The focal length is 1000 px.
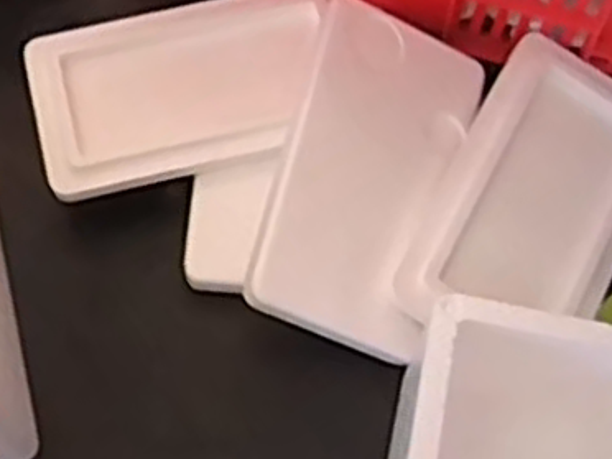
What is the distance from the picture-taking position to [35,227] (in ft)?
2.150

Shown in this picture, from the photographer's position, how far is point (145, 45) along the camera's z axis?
0.681m

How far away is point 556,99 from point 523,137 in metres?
0.037

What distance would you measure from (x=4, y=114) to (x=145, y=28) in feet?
0.384

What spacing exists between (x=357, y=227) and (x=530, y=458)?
0.171m

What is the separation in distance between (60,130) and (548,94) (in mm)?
324

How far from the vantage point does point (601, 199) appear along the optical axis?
2.125 feet

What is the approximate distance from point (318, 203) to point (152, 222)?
0.123m

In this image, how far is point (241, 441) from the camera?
0.626 m

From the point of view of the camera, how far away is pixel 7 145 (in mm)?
677

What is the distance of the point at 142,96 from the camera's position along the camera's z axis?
66.6 cm

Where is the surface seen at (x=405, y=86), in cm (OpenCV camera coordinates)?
(6.5, -9.5, 66.8)

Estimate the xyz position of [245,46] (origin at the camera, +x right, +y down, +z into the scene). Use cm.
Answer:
(-4.1, -12.4, 68.1)

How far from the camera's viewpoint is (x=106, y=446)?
610 millimetres

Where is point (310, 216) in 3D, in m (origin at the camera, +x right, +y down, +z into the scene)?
(0.002, -0.008, 0.606)

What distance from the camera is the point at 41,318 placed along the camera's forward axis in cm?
63.6

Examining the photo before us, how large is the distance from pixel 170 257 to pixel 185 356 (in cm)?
6.7

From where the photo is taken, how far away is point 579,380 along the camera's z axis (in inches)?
22.63
